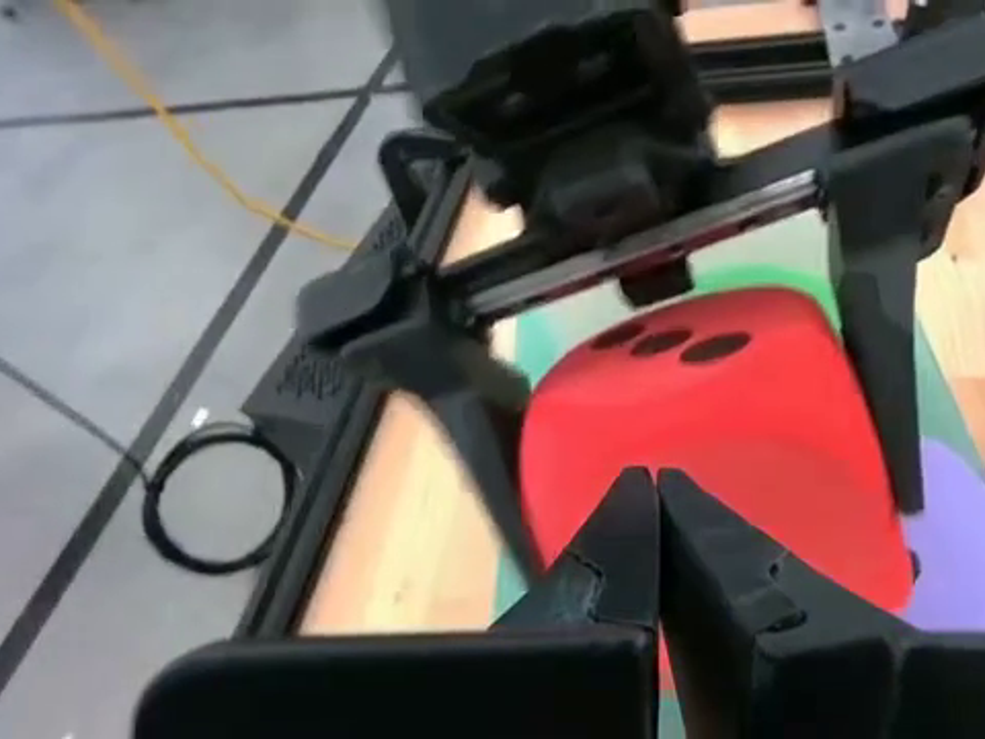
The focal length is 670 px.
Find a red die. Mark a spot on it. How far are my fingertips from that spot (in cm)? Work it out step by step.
Where the fingertips would meet: pixel (654, 493), depth ~ 11.0 cm
Red die: pixel (721, 444), depth ~ 13.7 cm
Forward = object depth - fingertip depth = 13.7 - 11.0 = 2.7 cm
Right of the fingertips ~ 1.6 cm
Down from the fingertips ~ -0.5 cm
Total distance = sqrt(forward**2 + right**2 + down**2) = sqrt(2.7**2 + 1.6**2 + (-0.5)**2) = 3.2 cm
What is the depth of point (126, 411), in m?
1.594
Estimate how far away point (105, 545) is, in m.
1.387
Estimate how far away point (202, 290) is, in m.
1.838
